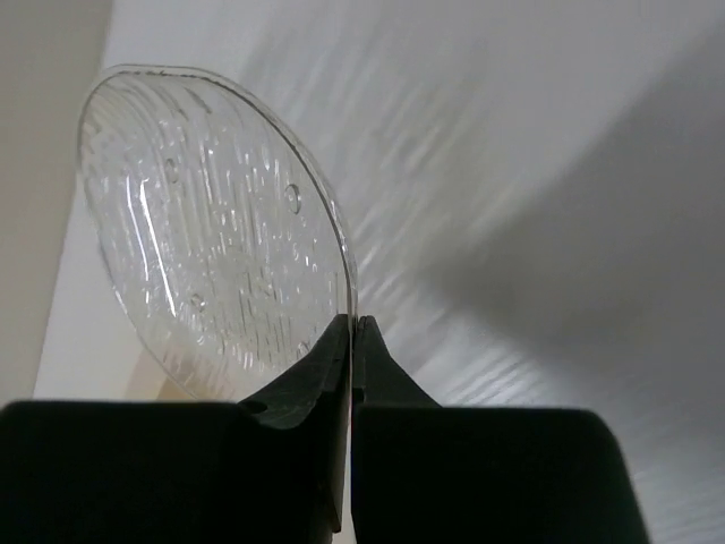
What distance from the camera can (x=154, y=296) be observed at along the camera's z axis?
188 mm

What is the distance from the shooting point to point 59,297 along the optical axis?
0.410m

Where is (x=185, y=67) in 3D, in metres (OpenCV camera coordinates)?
(-0.097, -0.104, 0.228)

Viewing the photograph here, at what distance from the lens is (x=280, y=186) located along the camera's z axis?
166mm

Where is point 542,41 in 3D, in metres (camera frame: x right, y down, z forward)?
(0.048, -0.064, 0.124)

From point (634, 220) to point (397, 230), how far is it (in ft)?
0.252

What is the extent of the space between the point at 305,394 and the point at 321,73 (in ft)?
0.445

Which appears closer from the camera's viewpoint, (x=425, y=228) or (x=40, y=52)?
(x=425, y=228)

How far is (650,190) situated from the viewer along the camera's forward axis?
114 mm

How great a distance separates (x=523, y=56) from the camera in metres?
0.127

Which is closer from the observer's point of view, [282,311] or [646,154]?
[646,154]

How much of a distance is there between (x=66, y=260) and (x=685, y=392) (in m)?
0.441

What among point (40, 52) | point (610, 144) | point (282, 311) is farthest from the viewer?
point (40, 52)

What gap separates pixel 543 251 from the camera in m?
0.134

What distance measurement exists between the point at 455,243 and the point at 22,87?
301mm

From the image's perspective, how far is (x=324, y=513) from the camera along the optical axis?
2.85 inches

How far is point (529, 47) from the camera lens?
0.126m

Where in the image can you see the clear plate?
(215, 227)
